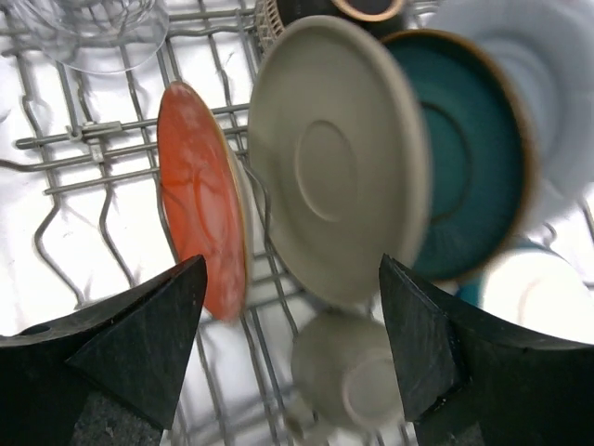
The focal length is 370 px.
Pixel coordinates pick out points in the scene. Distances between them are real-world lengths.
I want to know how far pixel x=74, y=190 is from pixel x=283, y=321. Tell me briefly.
~154 mm
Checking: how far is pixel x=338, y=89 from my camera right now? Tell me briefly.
About 167 mm from the camera.
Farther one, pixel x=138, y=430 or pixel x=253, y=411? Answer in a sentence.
Pixel x=253, y=411 is more distant.
